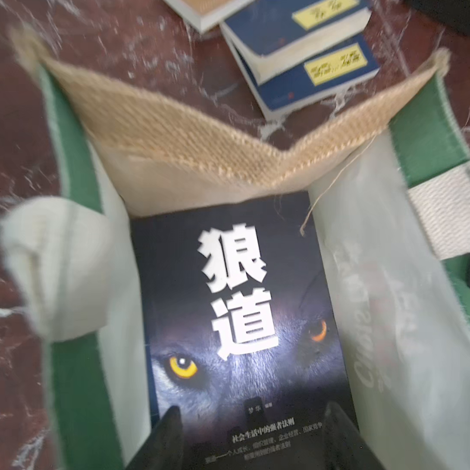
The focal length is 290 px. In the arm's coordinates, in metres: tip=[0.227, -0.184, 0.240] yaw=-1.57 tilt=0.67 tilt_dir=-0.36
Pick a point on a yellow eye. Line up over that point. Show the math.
Yellow eye: pixel (182, 365)
Where the gripper would land: (206, 350)
Error right in the image ≈ -0.017 m
Error up in the image ≈ -0.010 m
Image right, in the arm's axes = (cos(yaw), sin(yaw)) = (cos(-1.57), sin(-1.57)) = (0.001, -1.000)
Image up, in the arm's axes = (-sin(yaw), cos(yaw)) = (1.000, 0.001)
Move = error right × image right + error up × image up = -0.017 × (0.001, -1.000) + (-0.010) × (1.000, 0.001) = (-0.010, 0.017) m
Target = tip + move = (0.227, -0.184) + (-0.010, 0.017) = (0.217, -0.167) m
Distance to move = √((-0.010)² + 0.017²) = 0.01972 m
Lined up before the move (within 0.02 m)? 0.01972 < 0.02, so yes
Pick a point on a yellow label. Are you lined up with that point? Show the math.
Yellow label: pixel (346, 60)
Where the gripper would land: (206, 350)
Error right in the image ≈ 0.190 m
Error up in the image ≈ 0.336 m
Image right, in the arm's axes = (cos(yaw), sin(yaw)) = (cos(-1.57), sin(-1.57)) = (0.001, -1.000)
Image up, in the arm's axes = (-sin(yaw), cos(yaw)) = (1.000, 0.001)
Move = error right × image right + error up × image up = 0.190 × (0.001, -1.000) + 0.336 × (1.000, 0.001) = (0.336, -0.190) m
Target = tip + move = (0.227, -0.184) + (0.336, -0.190) = (0.563, -0.374) m
Distance to move = √(0.336² + (-0.190)²) = 0.386 m
Lined up (within 0.02 m)? 0.386 ≥ 0.02, so no
